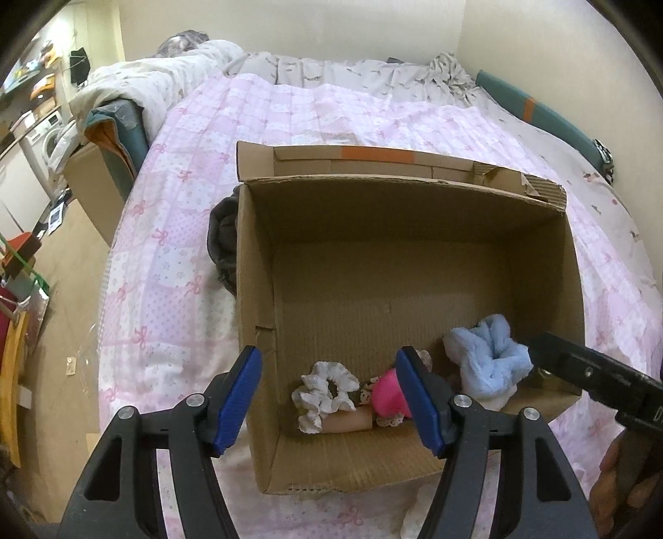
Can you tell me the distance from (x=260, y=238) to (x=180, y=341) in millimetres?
145

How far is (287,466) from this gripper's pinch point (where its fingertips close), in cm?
8.9

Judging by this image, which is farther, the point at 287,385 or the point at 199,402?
the point at 287,385

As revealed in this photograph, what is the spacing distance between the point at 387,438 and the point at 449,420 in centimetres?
13.5

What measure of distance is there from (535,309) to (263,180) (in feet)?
0.934

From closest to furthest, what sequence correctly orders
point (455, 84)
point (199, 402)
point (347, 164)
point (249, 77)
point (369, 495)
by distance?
point (199, 402) → point (369, 495) → point (347, 164) → point (249, 77) → point (455, 84)

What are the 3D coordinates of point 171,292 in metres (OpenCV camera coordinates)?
(-0.176, 0.012, 0.246)

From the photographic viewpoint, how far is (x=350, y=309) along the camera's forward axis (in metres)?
0.226

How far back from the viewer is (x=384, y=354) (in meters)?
0.219

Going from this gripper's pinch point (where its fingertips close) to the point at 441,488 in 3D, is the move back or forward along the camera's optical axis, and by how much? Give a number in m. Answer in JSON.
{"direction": "back", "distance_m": 0.087}

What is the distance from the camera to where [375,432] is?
18.8 cm

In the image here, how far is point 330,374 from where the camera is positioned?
20.2 cm

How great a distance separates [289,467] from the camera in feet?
0.432

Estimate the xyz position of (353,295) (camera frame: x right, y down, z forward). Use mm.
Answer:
(22, 13, 229)

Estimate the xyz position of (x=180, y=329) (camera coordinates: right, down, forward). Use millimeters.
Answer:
(-153, 49, 229)

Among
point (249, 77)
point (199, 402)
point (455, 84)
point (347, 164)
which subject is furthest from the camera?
point (455, 84)

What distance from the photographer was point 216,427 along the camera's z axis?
0.063 m

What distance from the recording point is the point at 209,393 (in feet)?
0.251

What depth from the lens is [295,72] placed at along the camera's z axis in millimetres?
685

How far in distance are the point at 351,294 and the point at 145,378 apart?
0.731 feet

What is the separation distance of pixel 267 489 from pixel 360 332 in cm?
15.1

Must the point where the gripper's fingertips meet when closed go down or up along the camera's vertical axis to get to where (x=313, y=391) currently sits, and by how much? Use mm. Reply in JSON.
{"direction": "down", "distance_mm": 51}

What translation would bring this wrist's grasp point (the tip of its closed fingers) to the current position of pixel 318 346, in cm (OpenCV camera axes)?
(-0.8, 2.1, 8.7)

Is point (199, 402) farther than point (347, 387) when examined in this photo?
No

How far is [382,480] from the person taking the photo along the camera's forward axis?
112 mm

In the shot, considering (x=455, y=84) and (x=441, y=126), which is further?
(x=455, y=84)

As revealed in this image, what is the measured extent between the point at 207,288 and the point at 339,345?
0.512ft
